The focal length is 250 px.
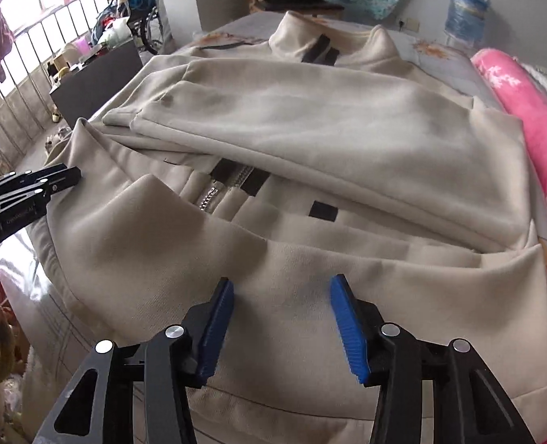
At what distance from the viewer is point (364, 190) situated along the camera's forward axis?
0.136m

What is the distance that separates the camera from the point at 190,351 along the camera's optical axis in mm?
67

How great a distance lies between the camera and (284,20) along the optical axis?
0.249 m

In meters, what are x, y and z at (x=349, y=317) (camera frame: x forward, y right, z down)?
(0.083, 0.028, 0.035)

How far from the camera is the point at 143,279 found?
114 mm

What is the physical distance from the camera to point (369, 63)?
0.744ft

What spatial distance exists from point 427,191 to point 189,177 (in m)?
0.154

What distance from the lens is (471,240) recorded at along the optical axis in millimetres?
118

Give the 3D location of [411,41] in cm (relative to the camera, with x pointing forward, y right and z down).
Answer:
(34.7, 27.7, -37.4)

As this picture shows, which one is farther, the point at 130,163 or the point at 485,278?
the point at 130,163

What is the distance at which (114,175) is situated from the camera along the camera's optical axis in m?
0.168

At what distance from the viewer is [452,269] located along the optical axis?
0.347 ft

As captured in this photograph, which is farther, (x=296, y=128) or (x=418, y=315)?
(x=296, y=128)

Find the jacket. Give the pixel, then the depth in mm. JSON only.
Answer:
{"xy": [318, 169], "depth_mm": 141}

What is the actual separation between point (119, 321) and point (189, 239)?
61 mm

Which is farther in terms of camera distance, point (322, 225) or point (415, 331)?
point (322, 225)

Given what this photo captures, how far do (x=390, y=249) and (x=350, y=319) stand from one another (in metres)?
0.061

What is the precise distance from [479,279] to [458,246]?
0.029 metres
